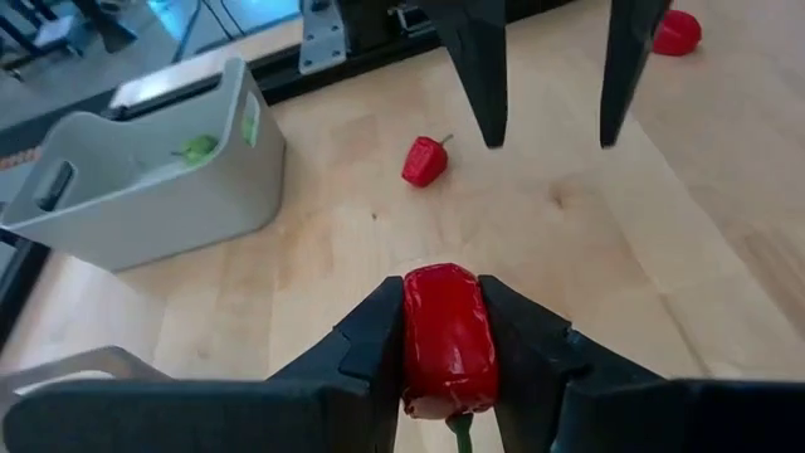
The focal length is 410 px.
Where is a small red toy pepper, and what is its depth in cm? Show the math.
Location: (425, 161)
Opposite edges: (418, 187), (433, 140)
Size in pixels = √((433 - 418)² + (187 - 140)²) = 49 px
Physical size ≈ 3.5 cm
Distance from the camera = focal length × physical size / size in pixels = 410 × 3.5 / 49 = 29.3 cm
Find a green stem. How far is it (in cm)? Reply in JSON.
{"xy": [459, 422], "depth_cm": 9.2}
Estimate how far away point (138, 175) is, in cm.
41.8
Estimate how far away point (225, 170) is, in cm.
28.2
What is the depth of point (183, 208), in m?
0.294
